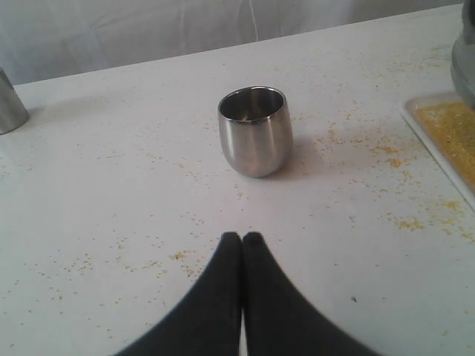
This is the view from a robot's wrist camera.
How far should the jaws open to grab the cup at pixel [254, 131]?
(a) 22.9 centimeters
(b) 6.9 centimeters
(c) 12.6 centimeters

b

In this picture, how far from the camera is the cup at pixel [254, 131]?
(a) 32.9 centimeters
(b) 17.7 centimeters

a

